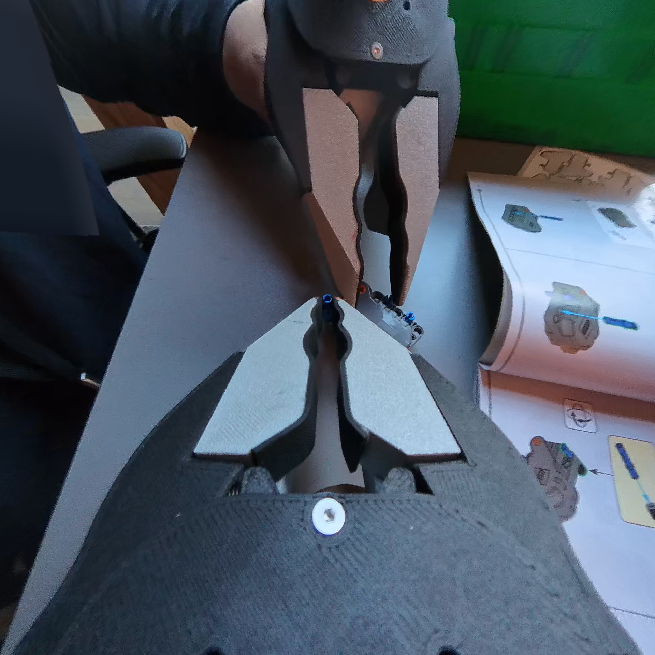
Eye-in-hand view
Work out how far the point at 555,355 is from the point at 511,229. (Unit: inches) A rough figure will do. Answer: 4 inches
By how much does the camera's distance to the point at 511,229 exceed its distance to the point at 441,62, in inches? A rough figure will do. Answer: 2 inches
Determine whether the point at 105,319 or the point at 628,313 is closer to the camera. Answer: The point at 628,313
Give me the depth of the point at 555,355. (Unit: inches) A rough figure will do. Answer: 5 inches
ok so the point at 374,101 and the point at 455,586, which one is further away from the camera in this shot Answer: The point at 374,101
Estimate the true distance between the point at 374,101 and the point at 455,586. (Unit: inches) A rough figure will do. Answer: 7 inches
